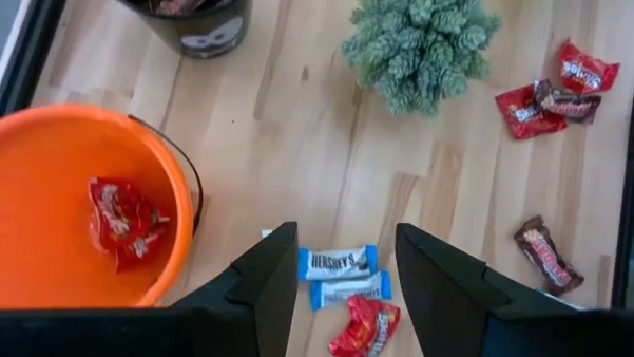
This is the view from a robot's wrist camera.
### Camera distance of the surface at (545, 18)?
around 45.9cm

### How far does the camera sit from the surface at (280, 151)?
around 39.2cm

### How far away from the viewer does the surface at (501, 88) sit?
around 44.0cm

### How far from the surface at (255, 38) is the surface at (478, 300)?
around 40.0cm

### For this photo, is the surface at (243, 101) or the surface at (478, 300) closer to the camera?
the surface at (478, 300)

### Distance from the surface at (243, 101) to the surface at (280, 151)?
around 7.1cm

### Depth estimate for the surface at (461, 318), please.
around 6.7cm

